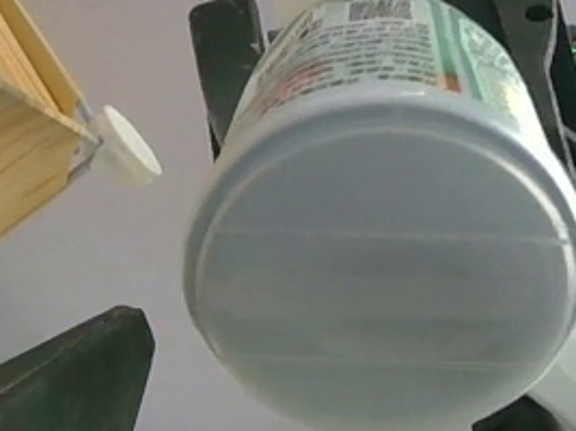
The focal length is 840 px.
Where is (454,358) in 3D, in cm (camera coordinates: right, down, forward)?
(2.9, 2.5, 14.1)

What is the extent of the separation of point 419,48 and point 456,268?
4.0 centimetres

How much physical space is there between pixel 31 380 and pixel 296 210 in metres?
0.04

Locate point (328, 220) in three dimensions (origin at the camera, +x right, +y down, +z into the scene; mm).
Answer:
(7, 1, 129)

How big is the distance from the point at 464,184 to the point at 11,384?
2.66 inches

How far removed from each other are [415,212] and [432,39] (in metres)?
0.04

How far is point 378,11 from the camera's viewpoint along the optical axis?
0.536 feet

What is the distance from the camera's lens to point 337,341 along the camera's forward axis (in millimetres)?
141

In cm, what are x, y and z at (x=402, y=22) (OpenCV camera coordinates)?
(2.2, -3.6, 15.7)

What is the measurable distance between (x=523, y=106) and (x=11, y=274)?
0.83m

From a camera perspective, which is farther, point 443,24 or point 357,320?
point 443,24

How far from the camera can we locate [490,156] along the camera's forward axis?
0.398 feet

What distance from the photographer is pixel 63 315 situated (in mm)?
913

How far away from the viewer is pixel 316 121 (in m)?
0.12

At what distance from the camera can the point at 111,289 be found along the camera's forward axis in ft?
2.98

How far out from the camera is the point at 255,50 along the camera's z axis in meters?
0.26

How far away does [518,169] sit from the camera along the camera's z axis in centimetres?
12.2

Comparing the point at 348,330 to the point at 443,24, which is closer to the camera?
the point at 348,330

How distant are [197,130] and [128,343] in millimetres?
760

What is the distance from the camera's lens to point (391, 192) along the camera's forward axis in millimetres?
125
